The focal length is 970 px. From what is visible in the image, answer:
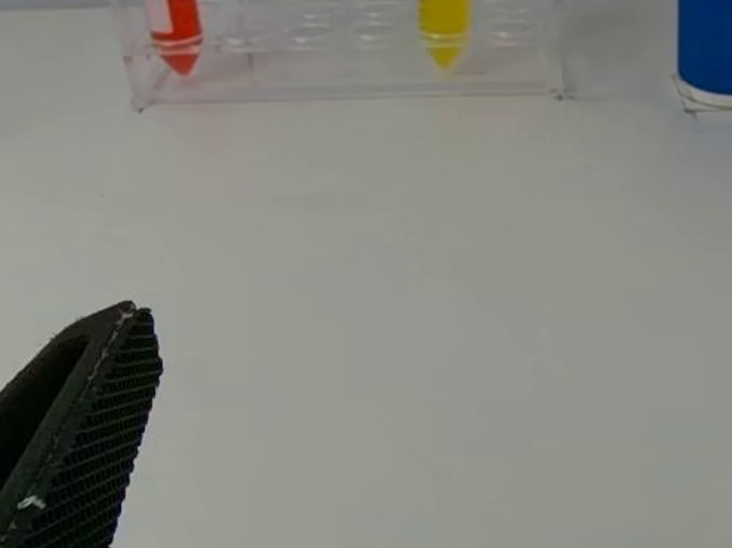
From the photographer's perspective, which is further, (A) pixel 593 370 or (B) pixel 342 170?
(B) pixel 342 170

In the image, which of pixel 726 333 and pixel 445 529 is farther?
pixel 726 333

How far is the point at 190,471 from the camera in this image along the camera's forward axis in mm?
306

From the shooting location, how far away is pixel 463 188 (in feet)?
1.473

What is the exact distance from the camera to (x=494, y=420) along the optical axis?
314mm

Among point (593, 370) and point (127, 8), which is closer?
point (593, 370)

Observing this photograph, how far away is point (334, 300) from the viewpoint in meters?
0.380

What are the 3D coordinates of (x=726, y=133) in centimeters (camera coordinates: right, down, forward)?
(18.1, -7.0, 47.8)

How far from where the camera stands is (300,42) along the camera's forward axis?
2.020 feet

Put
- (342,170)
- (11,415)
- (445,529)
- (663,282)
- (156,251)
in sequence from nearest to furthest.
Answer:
(11,415) < (445,529) < (663,282) < (156,251) < (342,170)

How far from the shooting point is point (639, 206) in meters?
0.425

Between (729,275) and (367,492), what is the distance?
178mm

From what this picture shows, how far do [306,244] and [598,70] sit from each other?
9.16 inches

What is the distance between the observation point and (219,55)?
591mm

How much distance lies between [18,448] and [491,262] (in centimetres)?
30.9

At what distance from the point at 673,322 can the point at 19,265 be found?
10.63 inches

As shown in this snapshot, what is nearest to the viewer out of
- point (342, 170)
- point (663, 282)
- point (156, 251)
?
point (663, 282)

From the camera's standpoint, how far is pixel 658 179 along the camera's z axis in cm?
44.2

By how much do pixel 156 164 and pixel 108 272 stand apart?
98 mm

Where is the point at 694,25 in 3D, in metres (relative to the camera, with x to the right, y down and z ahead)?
(0.166, -0.125, 0.487)

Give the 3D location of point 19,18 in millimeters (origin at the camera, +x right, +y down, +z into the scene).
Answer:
(-233, -172, 694)

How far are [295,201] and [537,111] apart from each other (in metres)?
0.147

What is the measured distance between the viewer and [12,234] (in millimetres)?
444
